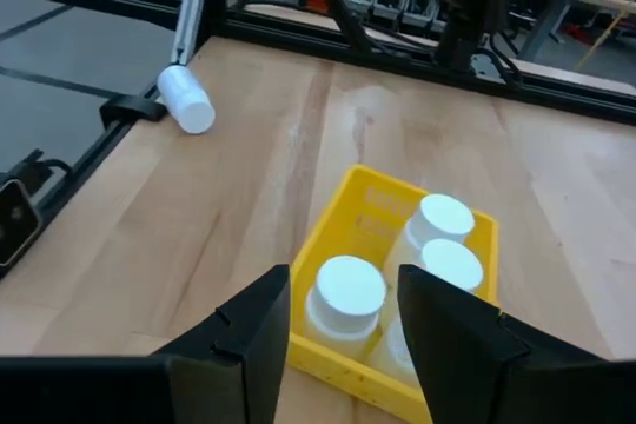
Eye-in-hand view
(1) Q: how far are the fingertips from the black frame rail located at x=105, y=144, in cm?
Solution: 32.0cm, roughly.
